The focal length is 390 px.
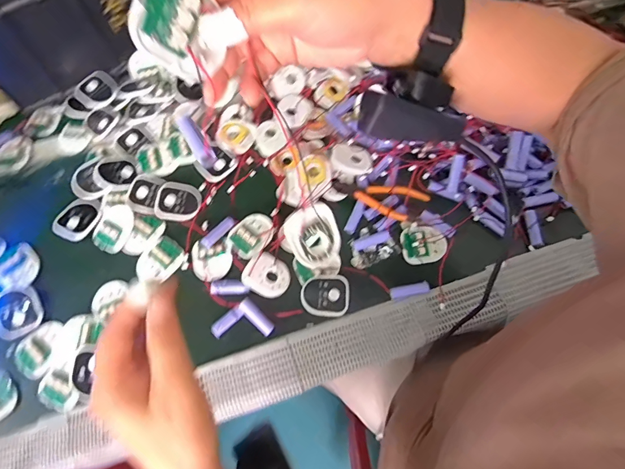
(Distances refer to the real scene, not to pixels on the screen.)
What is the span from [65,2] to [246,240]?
39.2cm

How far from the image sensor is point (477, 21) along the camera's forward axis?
0.26 meters

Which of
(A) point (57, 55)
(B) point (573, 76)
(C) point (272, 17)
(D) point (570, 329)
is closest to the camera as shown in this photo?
(C) point (272, 17)

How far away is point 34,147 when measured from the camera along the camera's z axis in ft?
1.92

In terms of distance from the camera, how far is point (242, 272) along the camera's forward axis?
0.50m

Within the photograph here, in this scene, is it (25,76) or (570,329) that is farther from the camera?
(25,76)

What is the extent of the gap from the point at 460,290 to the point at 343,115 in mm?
308

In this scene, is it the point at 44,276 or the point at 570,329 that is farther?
the point at 44,276

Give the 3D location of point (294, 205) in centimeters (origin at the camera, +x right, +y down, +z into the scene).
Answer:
(-2.5, -4.0, 54.6)

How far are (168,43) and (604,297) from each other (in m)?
0.29

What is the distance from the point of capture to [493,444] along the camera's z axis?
0.25 meters

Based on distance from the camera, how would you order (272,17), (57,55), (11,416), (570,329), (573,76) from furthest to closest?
(57,55) > (11,416) > (573,76) > (570,329) > (272,17)

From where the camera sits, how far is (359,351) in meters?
0.48

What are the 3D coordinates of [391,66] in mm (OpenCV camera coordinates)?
(55, -116, 273)

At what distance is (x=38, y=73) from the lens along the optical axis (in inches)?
22.18

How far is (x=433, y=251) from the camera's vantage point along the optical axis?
1.709 ft

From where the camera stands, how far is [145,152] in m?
0.57

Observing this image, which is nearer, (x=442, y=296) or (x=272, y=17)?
(x=272, y=17)

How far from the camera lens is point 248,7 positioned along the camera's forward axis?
8.33 inches

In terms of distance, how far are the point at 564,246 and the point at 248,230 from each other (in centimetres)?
40.5

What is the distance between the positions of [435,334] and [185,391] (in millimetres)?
337

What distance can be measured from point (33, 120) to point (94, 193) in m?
0.19

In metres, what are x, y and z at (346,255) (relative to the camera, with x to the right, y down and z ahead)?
(0.045, 0.028, 0.521)
